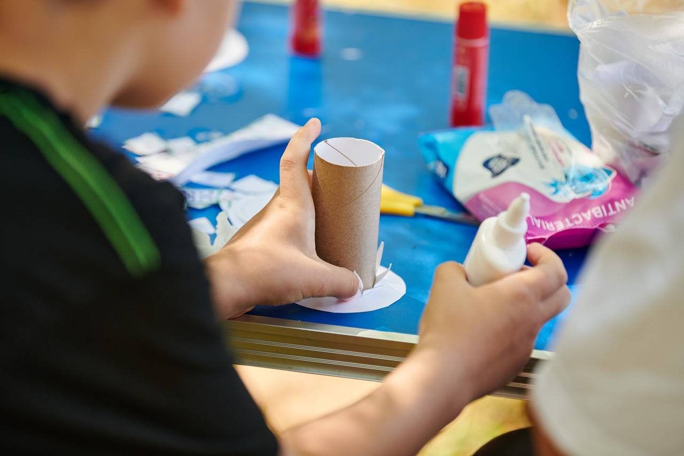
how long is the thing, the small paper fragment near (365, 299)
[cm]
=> 7.0 centimeters
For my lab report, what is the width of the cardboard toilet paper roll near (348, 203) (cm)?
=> 4.2 centimeters
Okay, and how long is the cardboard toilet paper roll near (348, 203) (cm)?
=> 9.7 centimeters
